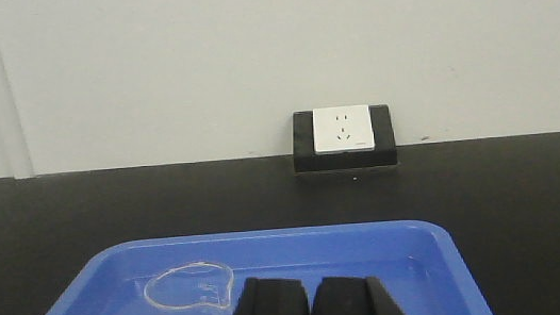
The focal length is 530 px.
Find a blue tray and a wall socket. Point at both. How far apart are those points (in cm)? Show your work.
Blue tray: pixel (290, 236), depth ≈ 50.1 cm
Wall socket: pixel (344, 129), depth ≈ 77.0 cm
Difference in the image plane ≈ 14.4 cm
Depth difference = 77.0 − 50.1 = 26.9 cm
Distance = √(difference in the image plane² + depth difference²) = √(14.4² + 26.9²) = 30.5 cm
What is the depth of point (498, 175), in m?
0.682
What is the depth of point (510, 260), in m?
0.490
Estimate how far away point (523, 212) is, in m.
0.582
